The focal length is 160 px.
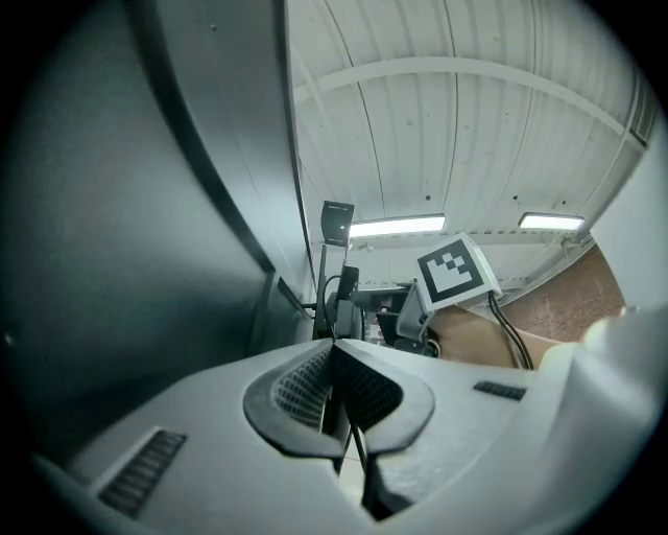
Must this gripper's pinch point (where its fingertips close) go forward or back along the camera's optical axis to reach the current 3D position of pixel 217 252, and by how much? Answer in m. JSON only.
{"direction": "back", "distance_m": 0.033}

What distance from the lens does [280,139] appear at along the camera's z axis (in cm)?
13.8

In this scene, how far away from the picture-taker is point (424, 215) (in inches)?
52.36

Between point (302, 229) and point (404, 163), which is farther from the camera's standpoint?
point (404, 163)

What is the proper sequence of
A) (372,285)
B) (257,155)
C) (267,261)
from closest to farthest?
(257,155) < (267,261) < (372,285)

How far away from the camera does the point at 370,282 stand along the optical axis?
163.25 inches

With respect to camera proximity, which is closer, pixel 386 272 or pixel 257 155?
pixel 257 155

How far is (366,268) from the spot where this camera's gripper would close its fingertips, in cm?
338.1

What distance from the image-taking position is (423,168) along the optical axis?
4.204 ft

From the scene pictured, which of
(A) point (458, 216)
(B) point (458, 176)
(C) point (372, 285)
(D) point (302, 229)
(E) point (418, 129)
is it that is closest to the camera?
(D) point (302, 229)

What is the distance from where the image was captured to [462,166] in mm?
1129

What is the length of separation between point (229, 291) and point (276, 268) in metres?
0.074

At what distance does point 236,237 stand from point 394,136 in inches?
62.26

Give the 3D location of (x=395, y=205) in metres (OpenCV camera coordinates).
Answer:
(0.750, -0.711, 1.760)

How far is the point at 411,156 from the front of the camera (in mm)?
1205

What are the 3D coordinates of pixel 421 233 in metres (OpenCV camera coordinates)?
(1.298, -0.453, 2.117)

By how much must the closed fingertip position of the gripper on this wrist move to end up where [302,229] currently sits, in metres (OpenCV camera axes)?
(-0.067, -0.121, 0.189)

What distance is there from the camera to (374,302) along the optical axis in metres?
0.211

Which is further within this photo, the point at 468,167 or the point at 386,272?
the point at 386,272

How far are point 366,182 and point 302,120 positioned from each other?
2.865 feet

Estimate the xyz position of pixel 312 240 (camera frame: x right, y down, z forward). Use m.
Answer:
(-0.351, -0.414, 2.732)

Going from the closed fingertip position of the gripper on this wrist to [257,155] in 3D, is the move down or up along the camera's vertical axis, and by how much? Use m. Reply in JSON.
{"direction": "up", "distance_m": 0.139}

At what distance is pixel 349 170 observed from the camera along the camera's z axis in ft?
4.839

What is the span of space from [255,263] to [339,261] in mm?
3100

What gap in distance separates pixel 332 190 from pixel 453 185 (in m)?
1.348

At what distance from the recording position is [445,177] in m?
1.286

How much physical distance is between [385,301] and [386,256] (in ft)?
9.258
